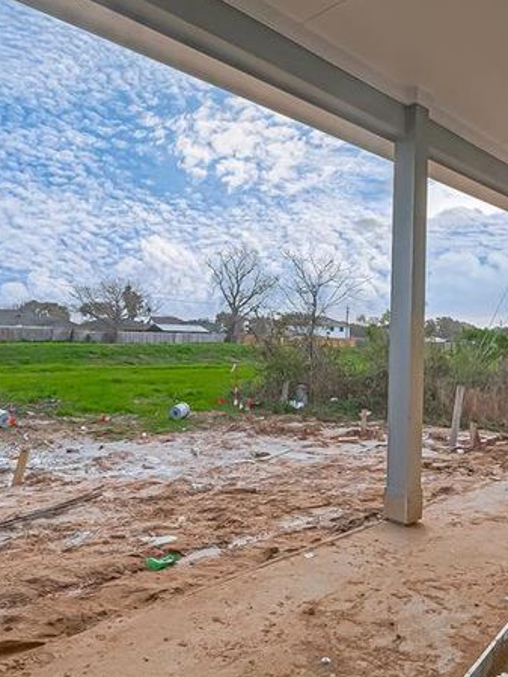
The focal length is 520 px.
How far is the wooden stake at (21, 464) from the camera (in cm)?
451.6
